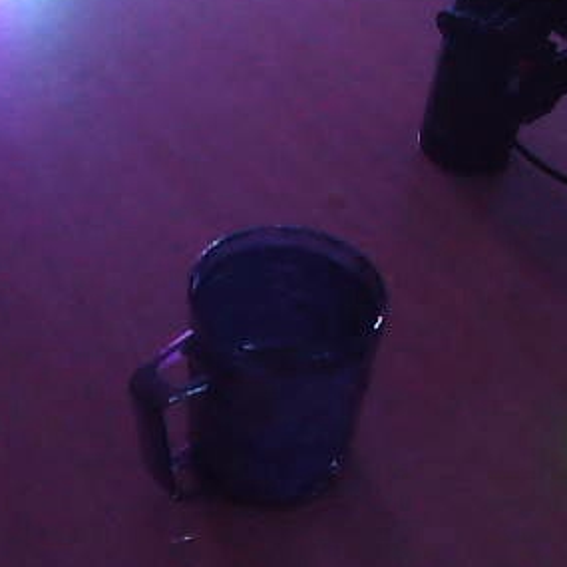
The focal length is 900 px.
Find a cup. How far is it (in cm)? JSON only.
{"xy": [287, 305], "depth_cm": 38.0}
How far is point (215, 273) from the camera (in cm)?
36.3
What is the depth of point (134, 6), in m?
0.69
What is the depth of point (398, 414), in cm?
45.2
